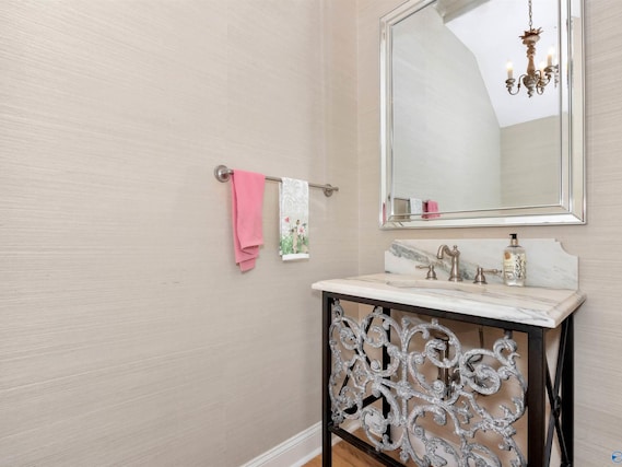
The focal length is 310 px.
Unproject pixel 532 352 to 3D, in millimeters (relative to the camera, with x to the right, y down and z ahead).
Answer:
(532, 286, 764)

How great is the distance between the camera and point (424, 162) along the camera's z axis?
1498 mm

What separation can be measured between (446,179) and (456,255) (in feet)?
1.15

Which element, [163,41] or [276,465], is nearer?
[163,41]

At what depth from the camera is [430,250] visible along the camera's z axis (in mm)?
1422

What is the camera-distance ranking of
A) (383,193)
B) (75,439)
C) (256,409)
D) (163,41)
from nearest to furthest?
(75,439)
(163,41)
(256,409)
(383,193)

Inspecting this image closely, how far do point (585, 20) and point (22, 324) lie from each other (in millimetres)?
1921

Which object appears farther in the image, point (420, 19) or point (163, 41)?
point (420, 19)

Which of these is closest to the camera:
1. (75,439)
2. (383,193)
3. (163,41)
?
(75,439)

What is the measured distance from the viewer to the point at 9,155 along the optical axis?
0.78 m

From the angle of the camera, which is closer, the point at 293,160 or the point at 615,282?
the point at 615,282

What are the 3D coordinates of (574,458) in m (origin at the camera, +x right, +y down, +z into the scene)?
(0.88, 0.76, 1.07)

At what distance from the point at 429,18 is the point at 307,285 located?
1.36m

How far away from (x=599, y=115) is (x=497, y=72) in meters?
0.39

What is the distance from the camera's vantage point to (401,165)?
1.56 metres

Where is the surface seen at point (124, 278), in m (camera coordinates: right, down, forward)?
(-0.58, 0.14, 0.96)

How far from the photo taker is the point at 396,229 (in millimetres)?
1564

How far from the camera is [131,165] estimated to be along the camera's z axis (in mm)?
978

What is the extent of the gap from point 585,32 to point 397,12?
0.81 meters

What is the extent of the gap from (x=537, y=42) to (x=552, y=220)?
65cm

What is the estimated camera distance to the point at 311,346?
4.90ft

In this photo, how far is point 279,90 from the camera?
137 cm

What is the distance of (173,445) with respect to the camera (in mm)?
1063
